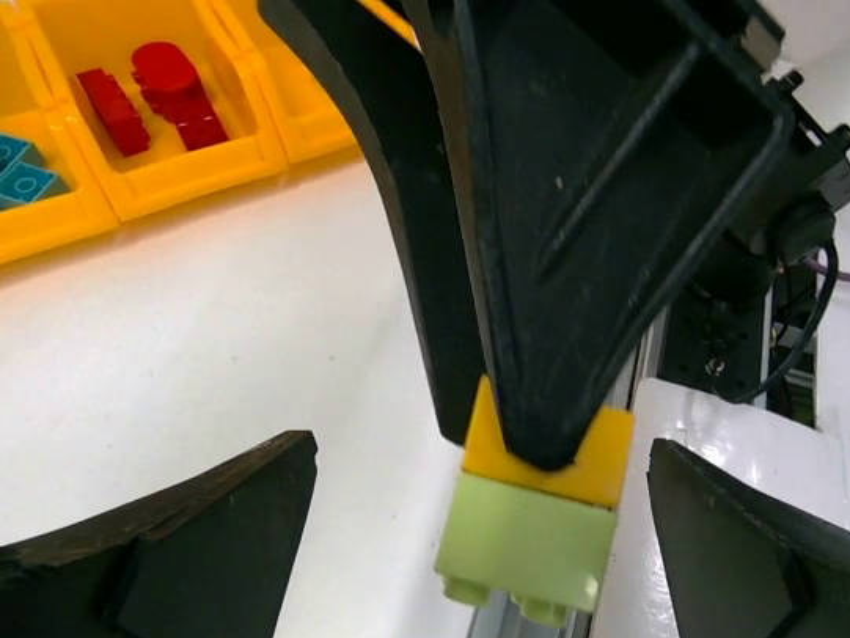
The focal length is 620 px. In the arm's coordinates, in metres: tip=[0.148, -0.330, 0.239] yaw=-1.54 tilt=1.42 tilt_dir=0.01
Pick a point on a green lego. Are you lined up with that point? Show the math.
Green lego: at (525, 542)
Where the gripper would land, going straight down: (477, 451)
Gap right in the picture ≈ 0.008 m
Gap up in the picture ≈ -0.028 m
Picture right, in the arm's axes = (cos(yaw), sin(yaw)) = (cos(-1.54), sin(-1.54)) = (0.031, -1.000)
Picture up, in the arm's axes = (-sin(yaw), cos(yaw)) = (1.000, 0.031)
Move = gap right * picture right + gap up * picture up = 0.008 * (0.031, -1.000) + (-0.028) * (1.000, 0.031) = (-0.028, -0.009) m
Goal = tip + move = (0.148, -0.330) + (-0.028, -0.009) = (0.120, -0.339) m
Distance to move = sqrt((-0.028)^2 + (-0.009)^2) = 0.029 m
Lined up (within 0.02 m)? 0.029 >= 0.02, so no
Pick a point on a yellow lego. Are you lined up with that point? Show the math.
Yellow lego: at (594, 478)
Where the gripper would land, going straight down: (477, 451)
Gap right in the picture ≈ 0.020 m
Gap up in the picture ≈ -0.017 m
Picture right, in the arm's axes = (cos(yaw), sin(yaw)) = (cos(-1.54), sin(-1.54)) = (0.031, -1.000)
Picture up, in the arm's axes = (-sin(yaw), cos(yaw)) = (1.000, 0.031)
Move = gap right * picture right + gap up * picture up = 0.020 * (0.031, -1.000) + (-0.017) * (1.000, 0.031) = (-0.016, -0.021) m
Goal = tip + move = (0.148, -0.330) + (-0.016, -0.021) = (0.132, -0.351) m
Distance to move = sqrt((-0.016)^2 + (-0.021)^2) = 0.026 m
Lined up (within 0.02 m)? 0.026 >= 0.02, so no
